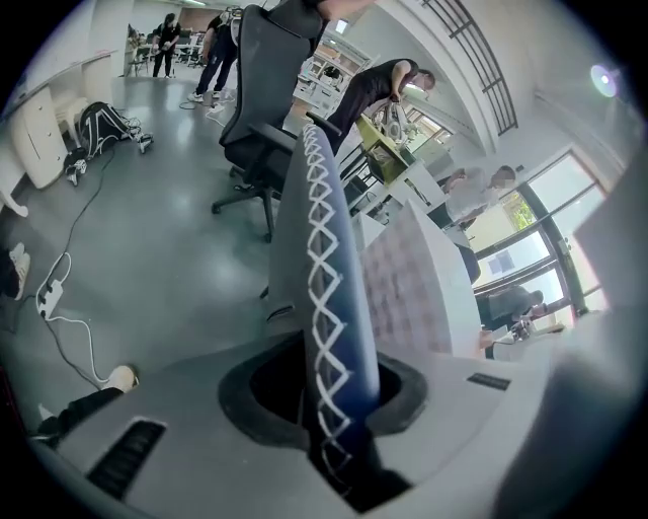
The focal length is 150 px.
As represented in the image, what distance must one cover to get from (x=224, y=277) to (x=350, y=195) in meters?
1.252

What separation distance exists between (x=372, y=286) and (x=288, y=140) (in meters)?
0.552

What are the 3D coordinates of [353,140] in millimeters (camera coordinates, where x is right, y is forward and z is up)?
(626, 2706, 2521)

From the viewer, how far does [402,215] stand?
44.5 cm

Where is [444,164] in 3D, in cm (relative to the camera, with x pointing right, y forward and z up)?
(321.0, 304.3, 254.0)

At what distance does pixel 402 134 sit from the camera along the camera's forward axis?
46.81 inches

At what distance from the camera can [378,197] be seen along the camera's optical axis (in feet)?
2.605

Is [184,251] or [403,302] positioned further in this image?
[184,251]

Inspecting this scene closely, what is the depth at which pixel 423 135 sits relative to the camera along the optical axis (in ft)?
12.149

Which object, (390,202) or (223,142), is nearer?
(223,142)

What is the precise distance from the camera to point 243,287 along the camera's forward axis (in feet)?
2.513

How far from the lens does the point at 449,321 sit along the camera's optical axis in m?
0.278

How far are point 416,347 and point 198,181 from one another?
4.669 feet

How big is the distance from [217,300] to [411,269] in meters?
0.849

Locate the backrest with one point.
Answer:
[324,252]

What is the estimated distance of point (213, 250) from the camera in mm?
740

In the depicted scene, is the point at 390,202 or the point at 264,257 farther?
the point at 390,202

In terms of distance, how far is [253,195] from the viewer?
34.03 inches
